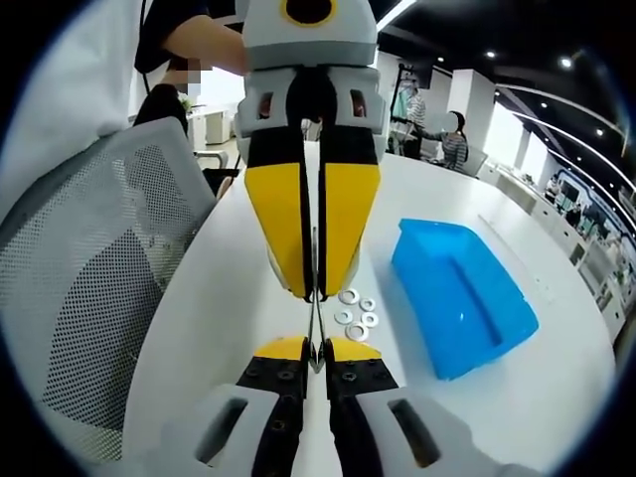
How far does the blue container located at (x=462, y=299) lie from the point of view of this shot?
196 mm
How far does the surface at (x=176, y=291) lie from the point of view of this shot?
162 mm
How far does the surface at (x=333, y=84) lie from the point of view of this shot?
89 mm
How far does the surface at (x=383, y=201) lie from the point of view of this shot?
373 mm
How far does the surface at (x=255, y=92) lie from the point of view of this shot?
87 mm
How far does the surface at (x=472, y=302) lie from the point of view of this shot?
193 mm
